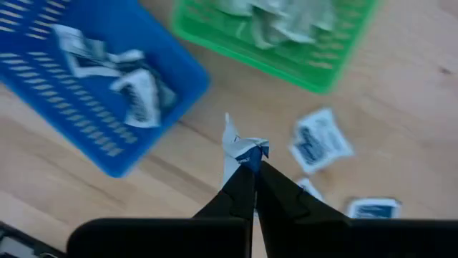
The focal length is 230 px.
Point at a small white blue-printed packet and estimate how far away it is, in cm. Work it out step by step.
Location: (320, 145)
Edges: (292, 154), (340, 130)
Apparent size = √((340 − 292)² + (154 − 130)²) = 54 px
Real size ≈ 4.8 cm
Distance from the camera = focal length × real size ÷ apparent size = 230 × 4.8 ÷ 54 = 20.4 cm
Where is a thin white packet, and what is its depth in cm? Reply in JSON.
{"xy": [136, 85], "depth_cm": 19.7}
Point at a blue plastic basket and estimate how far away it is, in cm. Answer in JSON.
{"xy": [76, 103], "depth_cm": 20.0}
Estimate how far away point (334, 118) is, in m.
0.21
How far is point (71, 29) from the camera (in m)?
0.19
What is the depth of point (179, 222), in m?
0.04
